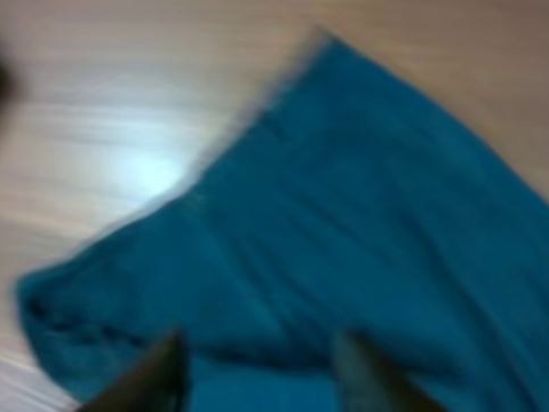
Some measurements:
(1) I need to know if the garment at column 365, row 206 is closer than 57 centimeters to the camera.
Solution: yes
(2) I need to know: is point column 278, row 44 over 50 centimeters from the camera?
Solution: no
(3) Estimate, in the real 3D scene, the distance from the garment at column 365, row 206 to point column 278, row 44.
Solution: 18.3 centimeters
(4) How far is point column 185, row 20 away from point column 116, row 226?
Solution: 23.1 centimeters
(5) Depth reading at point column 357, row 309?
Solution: 32.0 centimeters
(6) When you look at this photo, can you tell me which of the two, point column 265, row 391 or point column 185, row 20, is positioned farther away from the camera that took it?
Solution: point column 185, row 20
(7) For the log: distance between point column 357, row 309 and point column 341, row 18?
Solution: 27.3 centimeters
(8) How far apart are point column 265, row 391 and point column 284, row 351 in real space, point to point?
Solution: 3.9 centimeters
